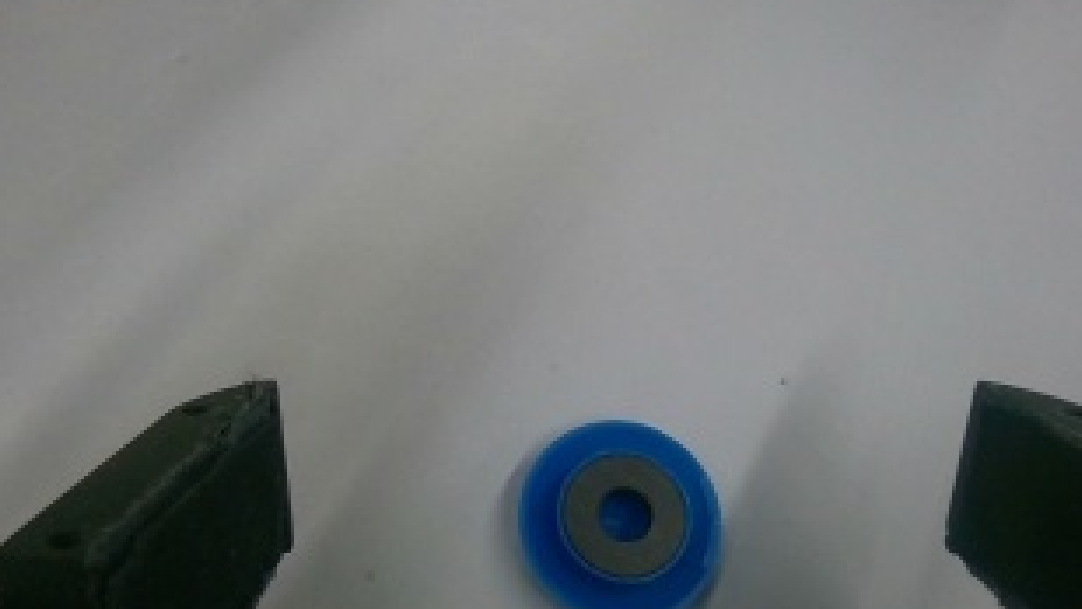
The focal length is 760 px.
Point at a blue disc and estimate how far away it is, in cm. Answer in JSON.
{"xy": [618, 512], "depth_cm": 11.2}
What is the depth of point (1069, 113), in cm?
16.7
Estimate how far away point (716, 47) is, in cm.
16.4
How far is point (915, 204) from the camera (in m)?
0.151
